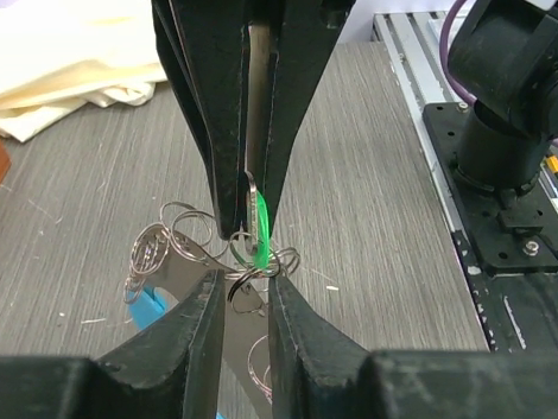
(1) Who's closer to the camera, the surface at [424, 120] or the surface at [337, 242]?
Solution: Of the surface at [337, 242] and the surface at [424, 120], the one nearer the lens is the surface at [337, 242].
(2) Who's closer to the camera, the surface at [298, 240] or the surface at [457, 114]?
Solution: Of the surface at [457, 114] and the surface at [298, 240], the one nearer the lens is the surface at [298, 240].
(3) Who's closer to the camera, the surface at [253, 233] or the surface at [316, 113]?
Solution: Of the surface at [316, 113] and the surface at [253, 233], the one nearer the lens is the surface at [253, 233].
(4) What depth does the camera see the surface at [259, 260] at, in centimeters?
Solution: The camera sees the surface at [259, 260] at a depth of 13.5 centimeters.
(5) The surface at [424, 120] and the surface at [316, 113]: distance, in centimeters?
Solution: The vector from the surface at [424, 120] to the surface at [316, 113] has a length of 10.5 centimeters.
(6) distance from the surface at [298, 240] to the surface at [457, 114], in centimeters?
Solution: The actual distance between the surface at [298, 240] and the surface at [457, 114] is close to 21.3 centimeters.
